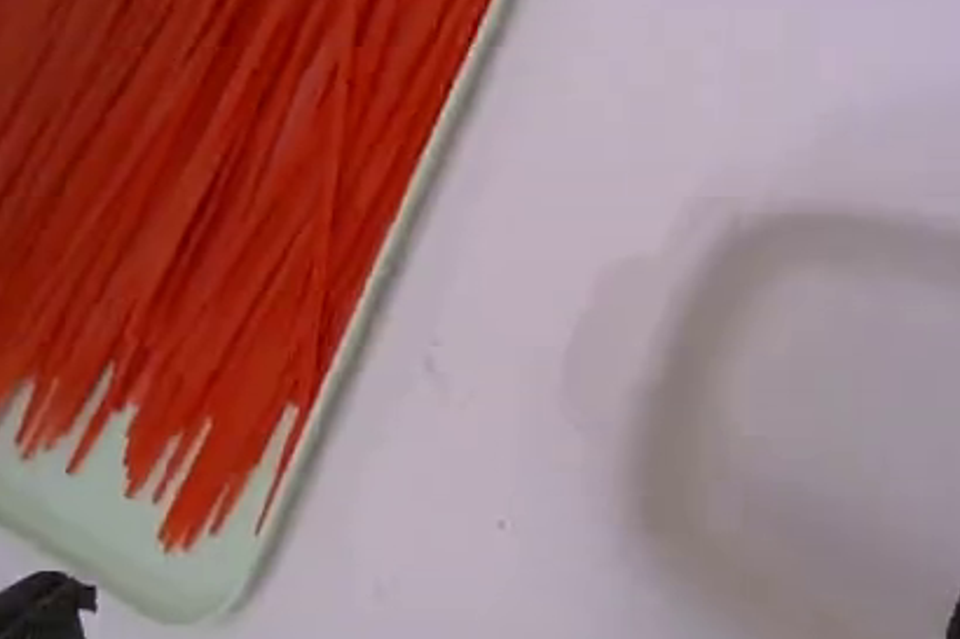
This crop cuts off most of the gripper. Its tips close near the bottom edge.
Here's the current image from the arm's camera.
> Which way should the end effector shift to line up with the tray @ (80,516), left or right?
left
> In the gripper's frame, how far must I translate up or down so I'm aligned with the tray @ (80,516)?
down: 0.175m
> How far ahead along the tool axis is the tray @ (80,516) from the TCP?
0.222m
